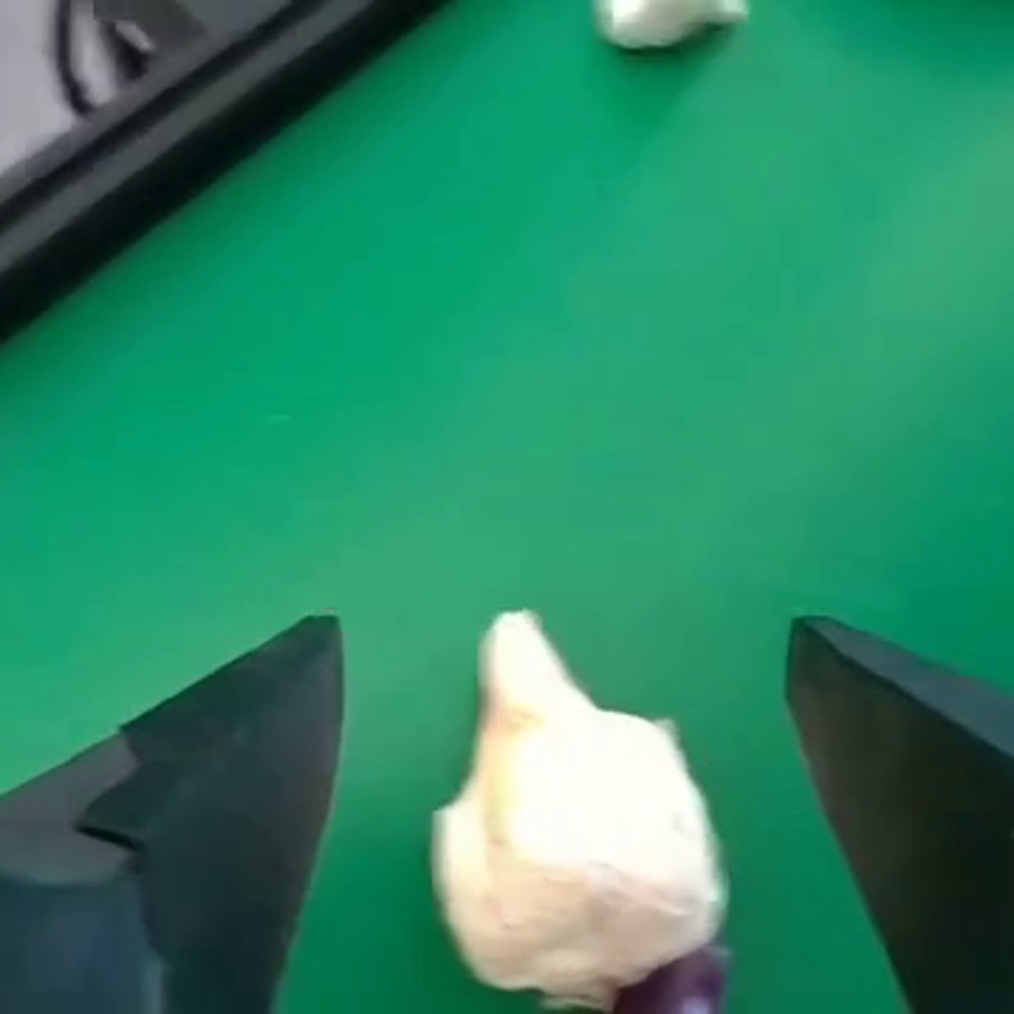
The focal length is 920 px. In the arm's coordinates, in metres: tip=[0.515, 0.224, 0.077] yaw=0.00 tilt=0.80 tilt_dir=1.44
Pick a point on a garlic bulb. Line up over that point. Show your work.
Garlic bulb: at (569, 843)
Where the gripper would land: (524, 734)
Gap right in the image ≈ 0.005 m
Gap up in the image ≈ -0.016 m
Image right, in the arm's axes = (cos(yaw), sin(yaw)) = (cos(0.00), sin(0.00)) = (1.000, 0.000)
Image up, in the arm's axes = (-sin(yaw), cos(yaw)) = (0.000, 1.000)
Move = gap right * image right + gap up * image up = 0.005 * (1.000, 0.000) + (-0.016) * (0.000, 1.000) = (0.005, -0.016) m
Goal = tip + move = (0.515, 0.224) + (0.005, -0.016) = (0.520, 0.208) m
Distance to move = sqrt(0.005^2 + (-0.016)^2) = 0.017 m
Lined up to begin with (within 0.02 m)? 0.017 < 0.02, so yes
